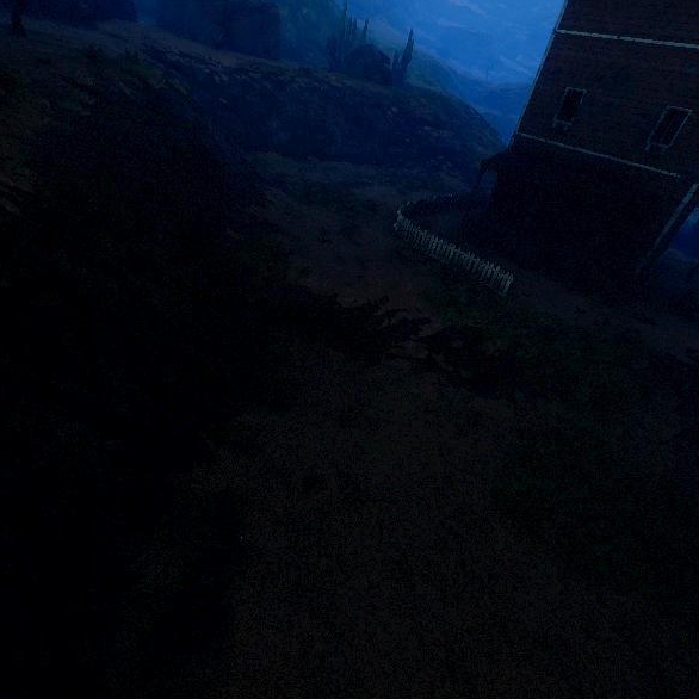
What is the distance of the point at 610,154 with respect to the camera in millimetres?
16787

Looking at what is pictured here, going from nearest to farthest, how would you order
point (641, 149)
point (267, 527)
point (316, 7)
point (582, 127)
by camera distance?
point (267, 527) < point (641, 149) < point (582, 127) < point (316, 7)

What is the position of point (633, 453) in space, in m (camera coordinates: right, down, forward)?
(9.15, 3.35, 12.45)

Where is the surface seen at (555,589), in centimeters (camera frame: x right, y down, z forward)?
(464, 542, 875)

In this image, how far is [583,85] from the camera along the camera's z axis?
16.6 metres

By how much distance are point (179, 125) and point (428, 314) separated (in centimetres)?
1306

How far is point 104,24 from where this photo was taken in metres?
24.1

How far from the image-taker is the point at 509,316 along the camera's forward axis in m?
15.2

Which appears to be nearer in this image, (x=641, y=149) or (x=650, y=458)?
(x=650, y=458)

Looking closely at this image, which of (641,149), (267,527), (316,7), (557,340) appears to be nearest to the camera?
(267,527)

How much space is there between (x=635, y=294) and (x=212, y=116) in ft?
89.4

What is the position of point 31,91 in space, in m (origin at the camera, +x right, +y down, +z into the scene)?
(-9.44, -7.67, 11.11)

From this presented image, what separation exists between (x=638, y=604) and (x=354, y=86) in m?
39.4

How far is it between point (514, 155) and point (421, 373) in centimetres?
1317

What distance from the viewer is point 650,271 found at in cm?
2152

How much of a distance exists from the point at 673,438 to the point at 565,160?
12.9 meters

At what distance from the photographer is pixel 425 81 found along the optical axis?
2306 inches

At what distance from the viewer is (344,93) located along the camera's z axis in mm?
32768

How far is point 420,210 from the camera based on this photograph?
2351 cm

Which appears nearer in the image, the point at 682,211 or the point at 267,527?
the point at 267,527

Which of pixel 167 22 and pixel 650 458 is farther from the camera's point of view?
pixel 167 22

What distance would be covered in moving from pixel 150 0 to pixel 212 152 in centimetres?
4576

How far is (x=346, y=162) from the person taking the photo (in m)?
30.6
